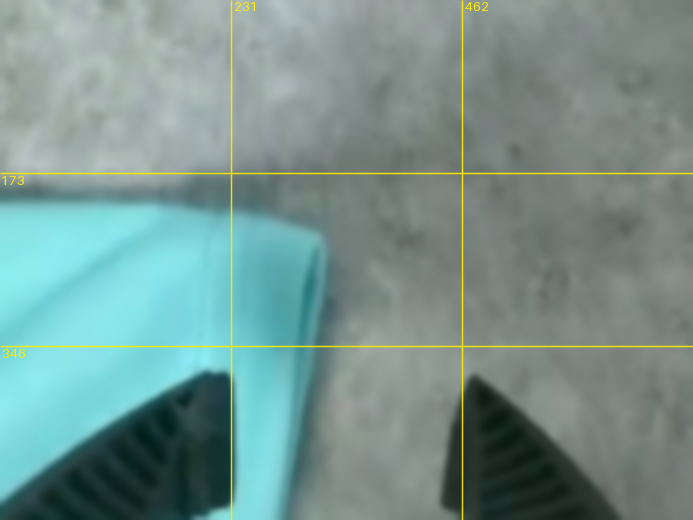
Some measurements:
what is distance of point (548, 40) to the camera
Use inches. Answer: 6.1 inches.
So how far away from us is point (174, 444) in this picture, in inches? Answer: 4.4 inches.
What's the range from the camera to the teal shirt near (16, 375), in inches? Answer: 5.6 inches.
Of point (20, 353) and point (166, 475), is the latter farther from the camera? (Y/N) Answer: N.
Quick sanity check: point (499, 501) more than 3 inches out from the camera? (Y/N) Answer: Y.
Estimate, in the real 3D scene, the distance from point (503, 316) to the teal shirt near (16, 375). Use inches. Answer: 3.4 inches.
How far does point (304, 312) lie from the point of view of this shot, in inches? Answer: 6.2 inches.
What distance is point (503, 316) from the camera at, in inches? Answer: 6.4 inches.
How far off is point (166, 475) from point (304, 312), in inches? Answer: 2.1 inches.
